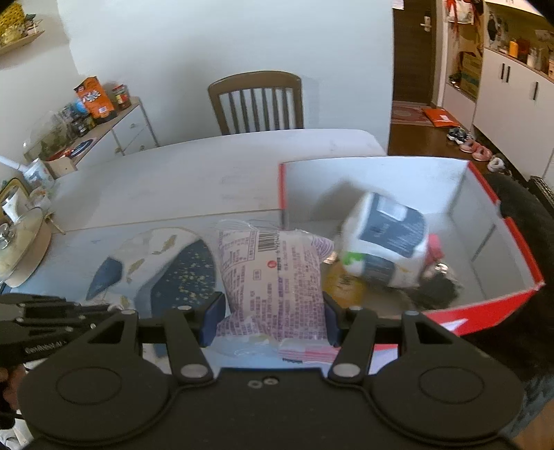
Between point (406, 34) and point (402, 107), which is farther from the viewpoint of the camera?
point (402, 107)

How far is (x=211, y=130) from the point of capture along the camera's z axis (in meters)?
1.272

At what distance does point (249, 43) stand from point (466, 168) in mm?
1063

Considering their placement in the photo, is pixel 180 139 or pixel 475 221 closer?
pixel 475 221

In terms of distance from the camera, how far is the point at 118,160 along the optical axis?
2.216ft

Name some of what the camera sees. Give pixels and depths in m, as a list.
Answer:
- box (464, 193): 0.302 m
- snack bag (273, 276): 0.126 m

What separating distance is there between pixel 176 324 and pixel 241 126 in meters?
1.312

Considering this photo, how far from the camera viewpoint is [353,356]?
64 millimetres

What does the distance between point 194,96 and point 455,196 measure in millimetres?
1226

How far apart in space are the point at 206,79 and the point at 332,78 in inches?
23.73

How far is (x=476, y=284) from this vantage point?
0.268 m

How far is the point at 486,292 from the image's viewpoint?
24.9 centimetres

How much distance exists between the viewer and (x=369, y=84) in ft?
3.345

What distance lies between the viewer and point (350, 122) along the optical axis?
118.8 cm

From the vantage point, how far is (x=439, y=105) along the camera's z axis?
218.7 cm

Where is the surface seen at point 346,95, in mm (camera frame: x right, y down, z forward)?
(364, -685, 1081)

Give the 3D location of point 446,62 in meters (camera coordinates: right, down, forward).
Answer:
(1.858, -1.841, 1.777)

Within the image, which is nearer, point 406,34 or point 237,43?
point 237,43
